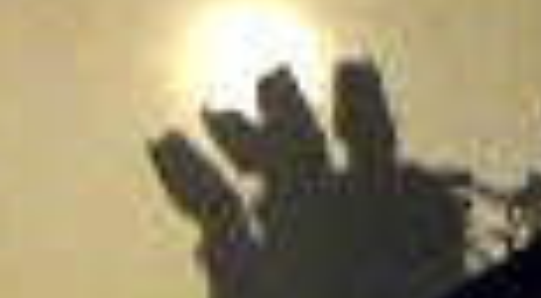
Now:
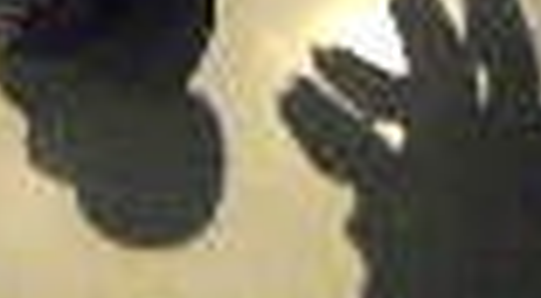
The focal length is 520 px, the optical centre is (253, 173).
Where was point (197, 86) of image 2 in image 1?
out of view
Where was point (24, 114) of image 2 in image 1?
out of view
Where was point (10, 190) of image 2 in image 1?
out of view
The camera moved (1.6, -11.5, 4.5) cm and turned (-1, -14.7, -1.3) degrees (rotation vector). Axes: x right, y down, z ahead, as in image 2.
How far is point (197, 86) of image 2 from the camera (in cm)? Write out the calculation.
In image 1: out of view, so can't triangulate
Estimated depth ≈ 16.8 cm
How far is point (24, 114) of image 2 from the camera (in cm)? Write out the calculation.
In image 1: out of view, so can't triangulate
Estimated depth ≈ 20.4 cm
